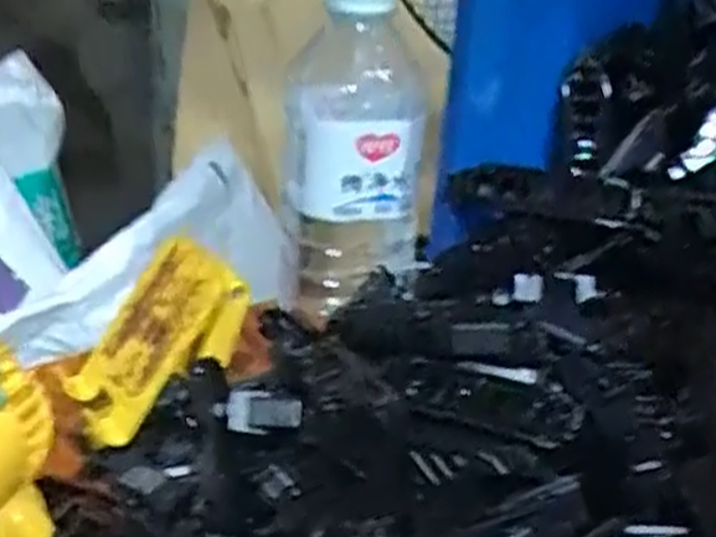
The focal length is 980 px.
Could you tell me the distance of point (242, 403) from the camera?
37.6 cm

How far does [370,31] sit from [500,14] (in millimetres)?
66

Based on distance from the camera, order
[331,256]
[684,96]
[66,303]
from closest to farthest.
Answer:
1. [684,96]
2. [331,256]
3. [66,303]

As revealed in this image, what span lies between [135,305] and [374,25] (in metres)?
0.172

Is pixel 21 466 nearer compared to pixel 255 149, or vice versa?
pixel 21 466

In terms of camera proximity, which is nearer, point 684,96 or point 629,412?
point 629,412

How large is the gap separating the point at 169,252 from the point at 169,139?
1050mm

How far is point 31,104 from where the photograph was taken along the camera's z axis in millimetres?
1122

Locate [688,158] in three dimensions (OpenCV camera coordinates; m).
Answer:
(0.140, -0.047, 0.413)

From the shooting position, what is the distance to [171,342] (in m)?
0.434

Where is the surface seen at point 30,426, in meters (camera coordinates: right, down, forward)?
(-0.112, 0.054, 0.334)

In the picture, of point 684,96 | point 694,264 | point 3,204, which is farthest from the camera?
point 3,204

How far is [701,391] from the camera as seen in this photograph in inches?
11.88

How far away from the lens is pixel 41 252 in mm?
1021

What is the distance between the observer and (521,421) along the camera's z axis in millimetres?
318

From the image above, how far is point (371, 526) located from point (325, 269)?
191mm

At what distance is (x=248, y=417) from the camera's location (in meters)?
0.371

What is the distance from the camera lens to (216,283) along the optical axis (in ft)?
1.427

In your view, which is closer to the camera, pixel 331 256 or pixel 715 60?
pixel 715 60

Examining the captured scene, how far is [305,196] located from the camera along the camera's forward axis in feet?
1.562

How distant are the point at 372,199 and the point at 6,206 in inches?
24.07

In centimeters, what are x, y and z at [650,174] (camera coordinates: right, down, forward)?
(12.7, -4.1, 42.3)
